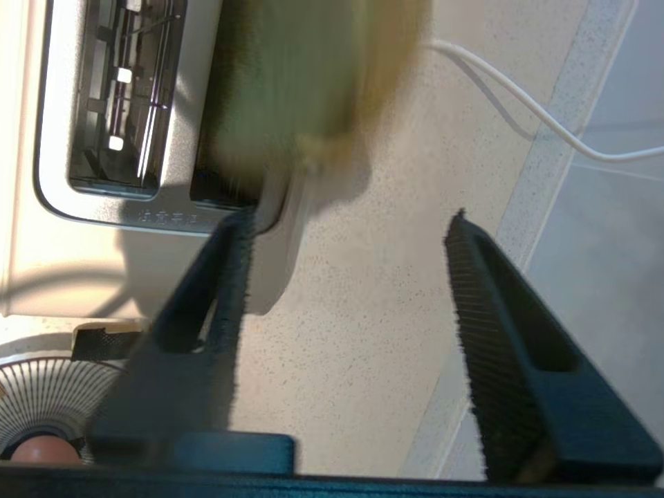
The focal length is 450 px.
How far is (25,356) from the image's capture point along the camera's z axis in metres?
0.287

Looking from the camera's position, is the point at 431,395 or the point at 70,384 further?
the point at 431,395

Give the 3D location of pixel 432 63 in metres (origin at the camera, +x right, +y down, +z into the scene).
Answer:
(0.091, -0.170, 0.415)

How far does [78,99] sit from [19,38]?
0.022 m

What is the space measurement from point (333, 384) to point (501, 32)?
39.9cm

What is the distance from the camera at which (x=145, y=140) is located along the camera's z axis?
15.8cm

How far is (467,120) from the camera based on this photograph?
0.461 metres

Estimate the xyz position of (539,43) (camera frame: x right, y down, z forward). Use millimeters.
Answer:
(218, -217, 482)

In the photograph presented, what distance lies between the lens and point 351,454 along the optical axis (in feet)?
1.805

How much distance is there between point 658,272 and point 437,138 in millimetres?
242

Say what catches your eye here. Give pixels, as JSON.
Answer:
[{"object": "bread", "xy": [307, 75]}]

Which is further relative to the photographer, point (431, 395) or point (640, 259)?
point (431, 395)

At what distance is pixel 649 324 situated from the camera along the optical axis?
43.4 cm

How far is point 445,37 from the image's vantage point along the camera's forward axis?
16.28 inches

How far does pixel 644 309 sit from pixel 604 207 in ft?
0.359

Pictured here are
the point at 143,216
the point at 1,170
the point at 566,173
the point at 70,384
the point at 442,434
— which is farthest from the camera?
the point at 442,434

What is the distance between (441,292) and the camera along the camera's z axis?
1.743 ft

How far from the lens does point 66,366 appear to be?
1.031 ft
